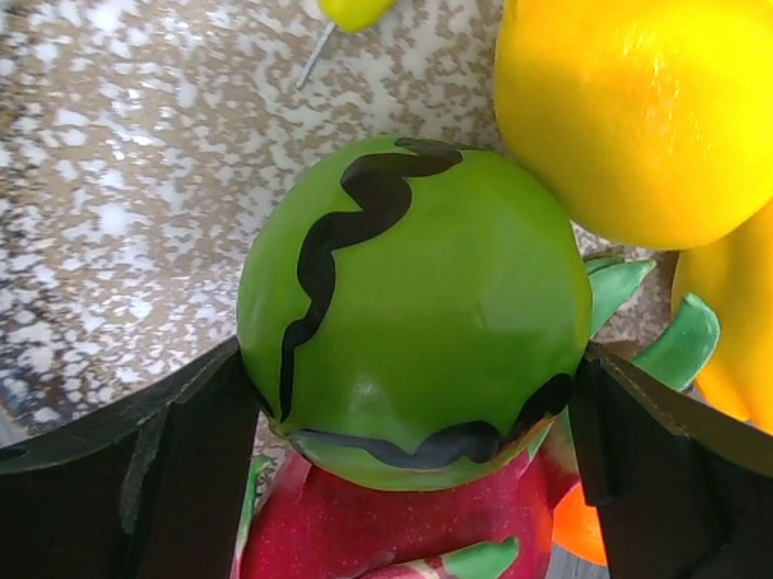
In normalised coordinates running from -1 at the right edge to +1 at the left edge, is the lemon's horizontal coordinate positive or negative?
=> negative
To grab the lemon, should the operator jog the gripper to the right or left, as seen in the camera image?
=> right
